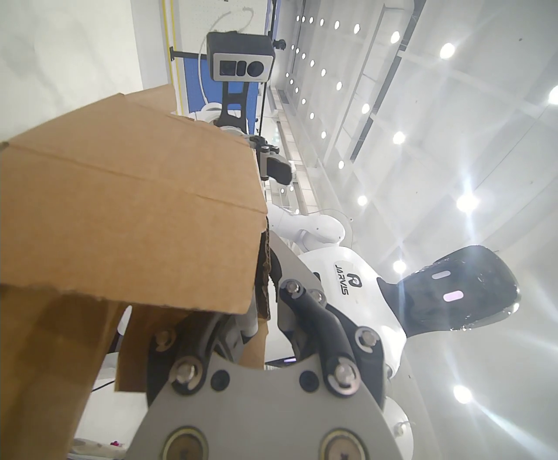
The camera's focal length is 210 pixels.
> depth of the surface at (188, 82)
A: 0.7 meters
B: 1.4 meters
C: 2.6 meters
C: 2.6 meters
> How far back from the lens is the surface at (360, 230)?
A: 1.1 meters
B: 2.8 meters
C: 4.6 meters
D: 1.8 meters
C: 4.6 meters
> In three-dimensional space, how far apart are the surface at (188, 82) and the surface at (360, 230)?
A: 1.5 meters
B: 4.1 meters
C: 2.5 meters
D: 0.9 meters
B: 4.1 meters
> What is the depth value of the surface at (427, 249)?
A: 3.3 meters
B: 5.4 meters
A: 3.3 meters
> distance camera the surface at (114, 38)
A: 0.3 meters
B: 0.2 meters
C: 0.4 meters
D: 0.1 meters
C: 0.4 meters
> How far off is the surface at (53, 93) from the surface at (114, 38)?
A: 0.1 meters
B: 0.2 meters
B: 0.2 meters
